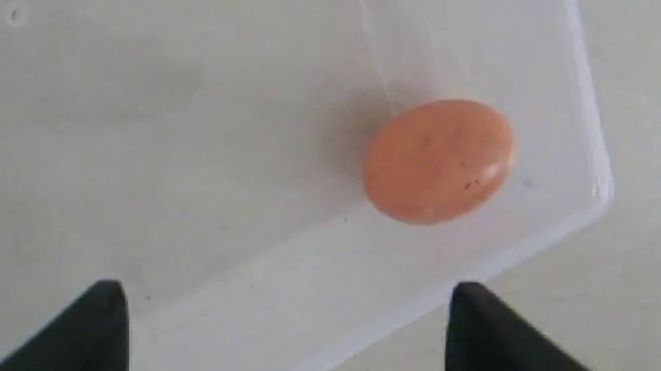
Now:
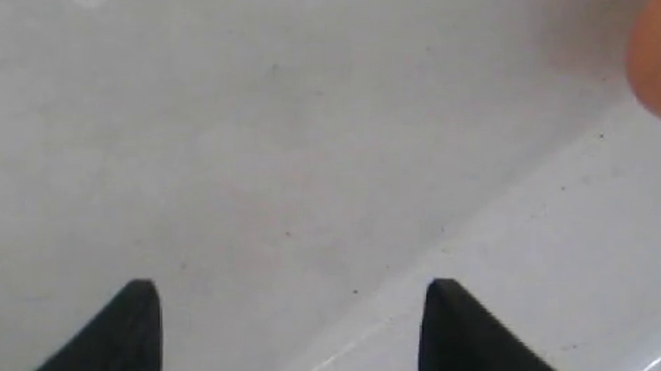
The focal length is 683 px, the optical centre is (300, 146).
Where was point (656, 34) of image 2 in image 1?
[379, 149]
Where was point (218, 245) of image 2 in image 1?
[52, 234]
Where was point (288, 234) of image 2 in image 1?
[108, 239]
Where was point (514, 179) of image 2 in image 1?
[283, 237]
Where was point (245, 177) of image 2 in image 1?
[88, 186]
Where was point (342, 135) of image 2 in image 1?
[168, 173]
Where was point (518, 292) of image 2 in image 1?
[270, 326]
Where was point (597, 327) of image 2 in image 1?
[323, 369]
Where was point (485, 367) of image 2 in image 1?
on the gripper
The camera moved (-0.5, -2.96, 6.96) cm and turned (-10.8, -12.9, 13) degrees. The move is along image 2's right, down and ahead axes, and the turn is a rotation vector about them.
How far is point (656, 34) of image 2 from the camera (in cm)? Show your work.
Same point in image 1: (379, 149)
Lens distortion: small
With the camera's turn undone = (379, 149) rotated by (10.8, 12.9, -13) degrees = (527, -22)
Parallax in x = 527 - 656 = -129 px
Pixels from centre = 527 - 300 = 227 px
Depth = (focal length * move right - pixels from centre * move ahead) / parallax = (683 * (-0.5) - 227 * 6.96) / (-129) = (-341.5 - 1579.92) / (-129) = -1921.42 / (-129) = 14.9 cm
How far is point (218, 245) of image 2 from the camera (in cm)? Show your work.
Same point in image 1: (52, 234)
Lens distortion: small
With the camera's turn undone = (52, 234) rotated by (10.8, 12.9, -13) degrees = (227, 138)
Parallax in y = 138 - 245 = -107 px
Pixels from centre = 138 - 146 = -8 px
Depth = (focal length * move down - pixels from centre * move ahead) / parallax = (683 * (-2.96) - (-8) * 6.96) / (-107) = (-2021.68 - (-55.68)) / (-107) = -1966 / (-107) = 18.4 cm
